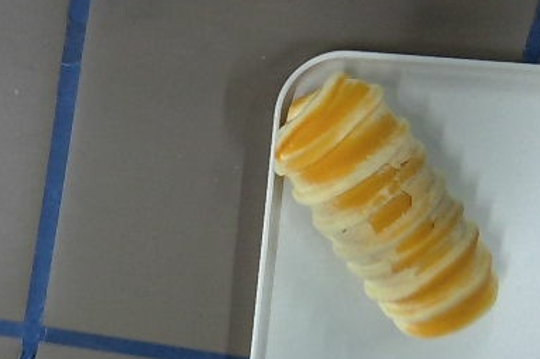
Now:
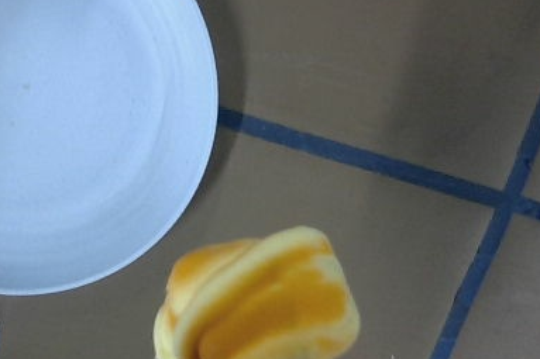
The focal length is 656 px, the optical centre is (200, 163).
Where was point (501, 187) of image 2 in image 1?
out of view
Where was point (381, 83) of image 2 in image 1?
out of view
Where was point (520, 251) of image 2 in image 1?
out of view
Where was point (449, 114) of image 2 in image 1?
out of view
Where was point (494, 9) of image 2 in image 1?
out of view
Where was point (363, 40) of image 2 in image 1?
out of view
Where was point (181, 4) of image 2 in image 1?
out of view
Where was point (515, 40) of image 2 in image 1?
out of view
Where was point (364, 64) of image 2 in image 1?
out of view
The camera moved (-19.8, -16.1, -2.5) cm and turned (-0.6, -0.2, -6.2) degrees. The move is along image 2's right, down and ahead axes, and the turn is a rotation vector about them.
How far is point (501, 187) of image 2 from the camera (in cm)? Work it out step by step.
In image 1: out of view, so can't triangulate
Depth ≈ 34.7 cm
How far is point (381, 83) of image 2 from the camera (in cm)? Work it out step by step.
In image 1: out of view, so can't triangulate
Depth ≈ 33.4 cm
